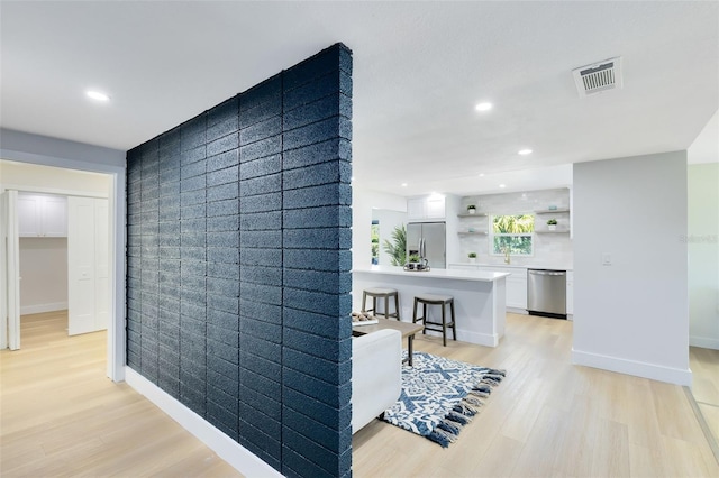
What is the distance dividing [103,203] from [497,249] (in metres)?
7.30

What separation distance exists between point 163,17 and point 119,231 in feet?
8.82

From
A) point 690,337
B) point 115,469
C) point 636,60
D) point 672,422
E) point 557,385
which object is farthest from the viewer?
point 690,337

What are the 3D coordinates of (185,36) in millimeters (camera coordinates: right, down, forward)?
(-769, -899, 1478)

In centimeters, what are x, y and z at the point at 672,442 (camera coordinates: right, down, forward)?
(218, 142, 233)

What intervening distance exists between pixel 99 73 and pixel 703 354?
6.55 metres

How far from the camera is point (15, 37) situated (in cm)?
147

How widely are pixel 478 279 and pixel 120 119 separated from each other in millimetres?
4041

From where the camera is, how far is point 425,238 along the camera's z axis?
7387 mm

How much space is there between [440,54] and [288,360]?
5.71ft

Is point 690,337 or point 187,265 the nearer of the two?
point 187,265

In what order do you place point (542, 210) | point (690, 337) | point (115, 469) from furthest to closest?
1. point (542, 210)
2. point (690, 337)
3. point (115, 469)

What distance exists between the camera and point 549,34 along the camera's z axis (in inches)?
57.1

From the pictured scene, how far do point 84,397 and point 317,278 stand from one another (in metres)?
2.93

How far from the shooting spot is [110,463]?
214cm

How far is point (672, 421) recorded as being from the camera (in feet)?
8.52

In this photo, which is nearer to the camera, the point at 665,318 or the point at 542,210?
the point at 665,318

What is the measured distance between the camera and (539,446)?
7.45 feet

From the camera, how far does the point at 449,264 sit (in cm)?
719

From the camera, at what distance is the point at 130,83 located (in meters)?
1.93

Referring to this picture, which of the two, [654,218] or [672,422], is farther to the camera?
[654,218]

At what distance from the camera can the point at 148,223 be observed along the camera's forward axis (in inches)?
119

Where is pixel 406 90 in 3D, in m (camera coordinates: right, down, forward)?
(0.28, -0.90, 2.02)
